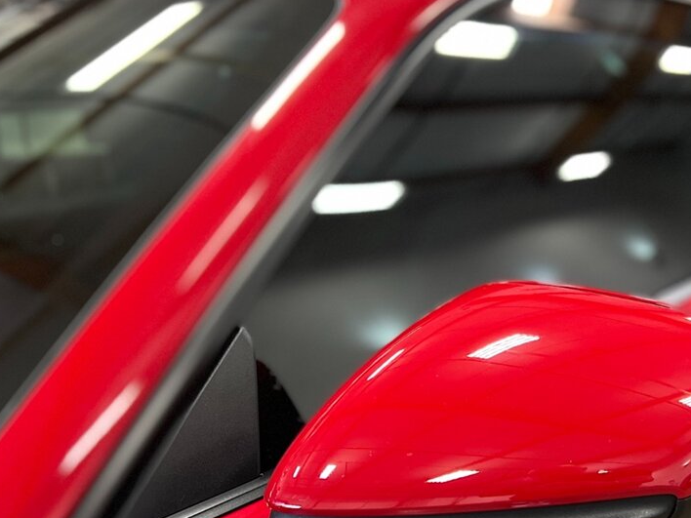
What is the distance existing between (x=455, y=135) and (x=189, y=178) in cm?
25

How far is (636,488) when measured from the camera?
0.46 metres

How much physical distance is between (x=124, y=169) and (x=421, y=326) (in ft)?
1.14

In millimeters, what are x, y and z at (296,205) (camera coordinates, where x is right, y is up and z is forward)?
(-35, 39, 711)

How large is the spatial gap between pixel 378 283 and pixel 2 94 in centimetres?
43

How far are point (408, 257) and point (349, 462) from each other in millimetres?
328

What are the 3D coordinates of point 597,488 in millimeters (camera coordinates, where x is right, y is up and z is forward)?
(124, -113, 462)

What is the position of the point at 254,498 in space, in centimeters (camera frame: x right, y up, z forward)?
(-6, -15, 61)

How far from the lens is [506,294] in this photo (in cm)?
55

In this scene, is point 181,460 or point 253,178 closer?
point 181,460

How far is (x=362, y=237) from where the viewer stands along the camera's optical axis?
75 centimetres

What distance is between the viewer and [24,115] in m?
0.90

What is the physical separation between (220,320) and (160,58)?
351 millimetres

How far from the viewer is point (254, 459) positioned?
24.5 inches

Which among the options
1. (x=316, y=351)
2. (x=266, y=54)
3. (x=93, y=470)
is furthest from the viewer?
(x=266, y=54)

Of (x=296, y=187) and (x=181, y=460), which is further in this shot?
(x=296, y=187)

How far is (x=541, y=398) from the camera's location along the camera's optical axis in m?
0.48

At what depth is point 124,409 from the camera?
59cm

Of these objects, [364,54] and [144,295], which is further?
[364,54]

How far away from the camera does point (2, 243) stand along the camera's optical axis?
772mm

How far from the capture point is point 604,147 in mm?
943

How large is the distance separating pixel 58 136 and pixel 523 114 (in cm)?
42

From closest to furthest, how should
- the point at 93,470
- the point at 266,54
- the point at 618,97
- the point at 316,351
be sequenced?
the point at 93,470 → the point at 316,351 → the point at 266,54 → the point at 618,97
